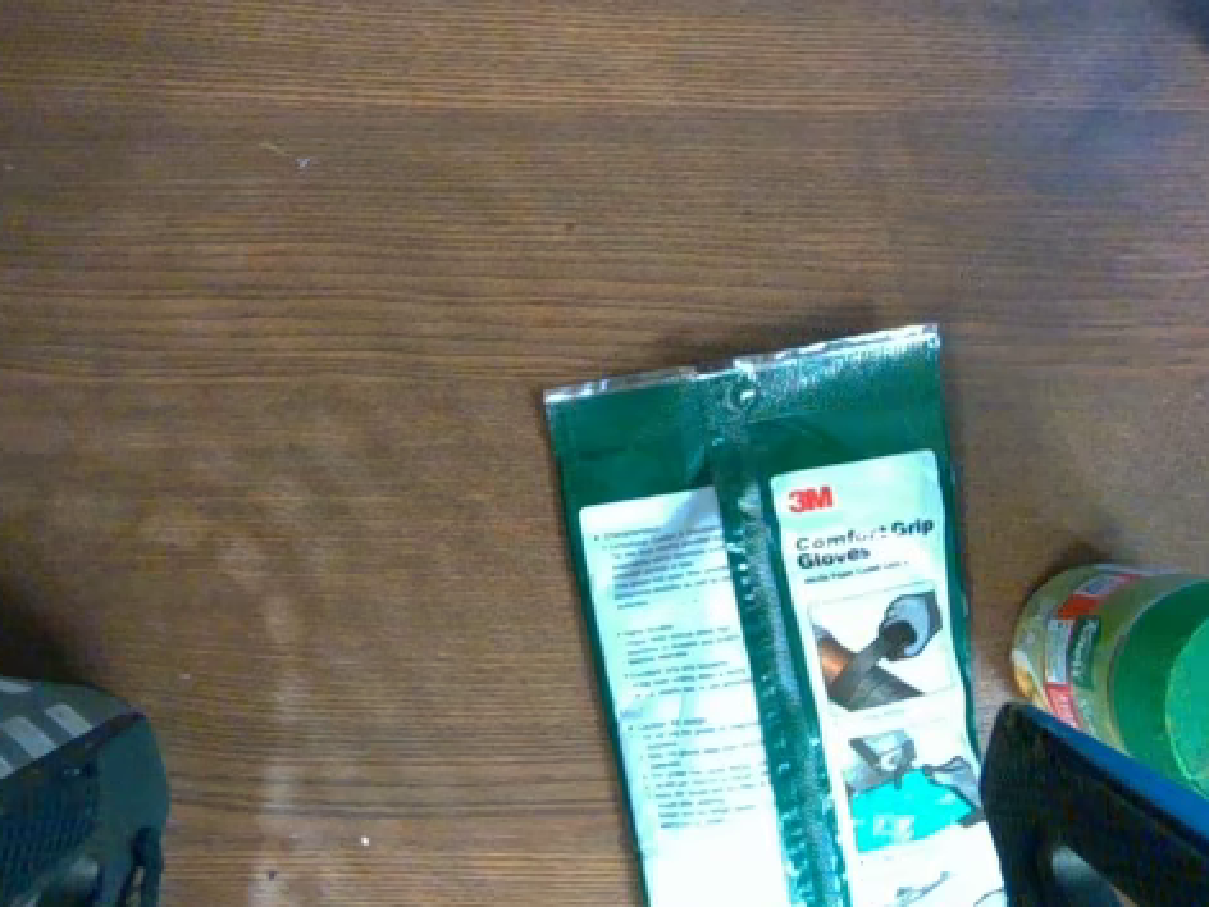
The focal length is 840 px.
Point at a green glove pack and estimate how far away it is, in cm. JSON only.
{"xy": [756, 470], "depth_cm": 29.9}
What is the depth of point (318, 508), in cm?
31.3
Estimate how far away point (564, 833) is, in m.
0.309
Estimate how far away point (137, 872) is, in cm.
9.0
